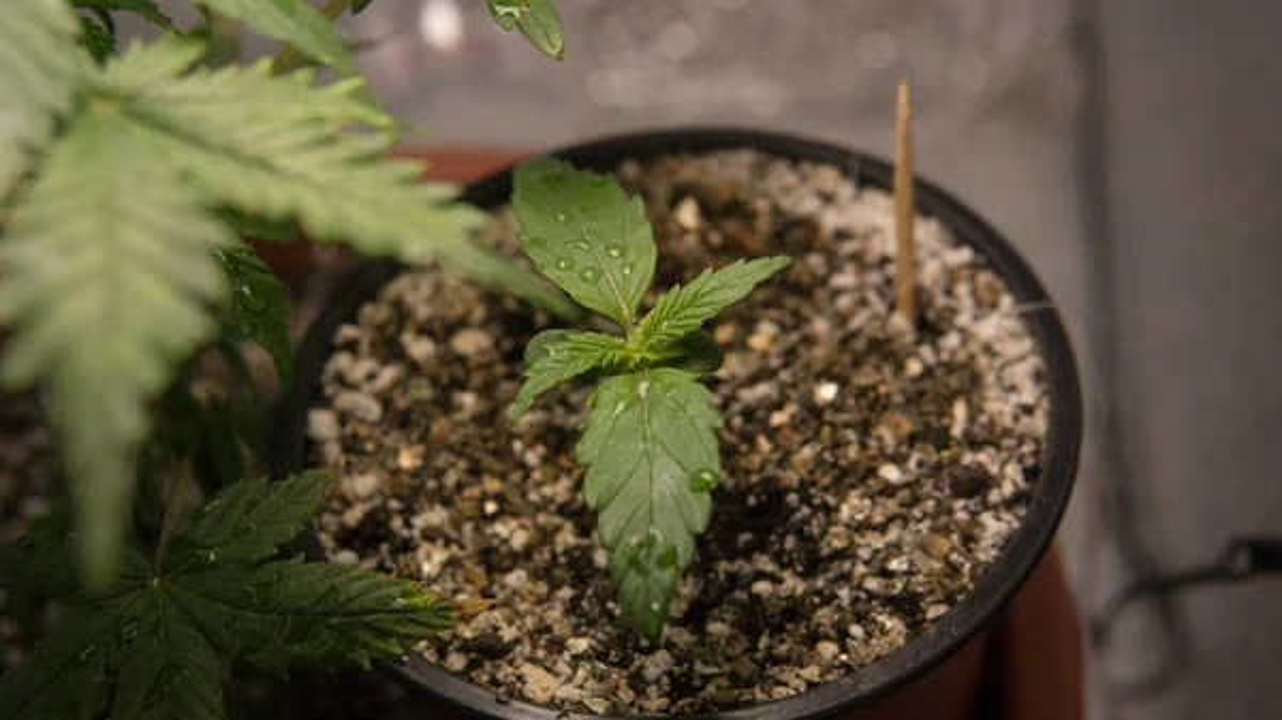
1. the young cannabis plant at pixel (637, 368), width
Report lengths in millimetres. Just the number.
40
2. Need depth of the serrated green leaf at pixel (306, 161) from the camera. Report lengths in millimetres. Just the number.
210
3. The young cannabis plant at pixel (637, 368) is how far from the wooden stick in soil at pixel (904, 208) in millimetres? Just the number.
59
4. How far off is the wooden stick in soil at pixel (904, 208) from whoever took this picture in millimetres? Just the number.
306
